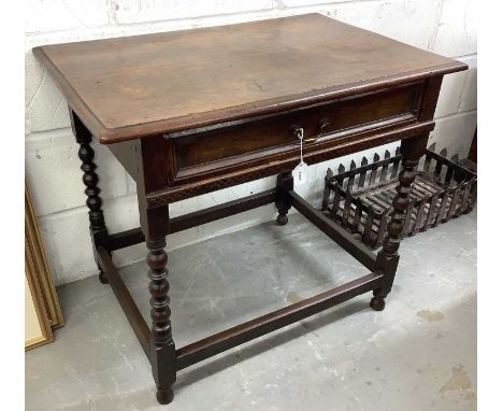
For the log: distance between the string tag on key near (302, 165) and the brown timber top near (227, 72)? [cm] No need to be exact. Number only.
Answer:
25
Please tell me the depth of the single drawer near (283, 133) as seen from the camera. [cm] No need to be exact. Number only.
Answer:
163
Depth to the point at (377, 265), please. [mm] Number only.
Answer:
2093
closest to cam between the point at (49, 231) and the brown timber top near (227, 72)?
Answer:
brown timber top near (227, 72)
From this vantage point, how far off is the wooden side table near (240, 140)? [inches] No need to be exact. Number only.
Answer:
62
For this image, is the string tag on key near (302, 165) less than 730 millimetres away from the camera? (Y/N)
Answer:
N
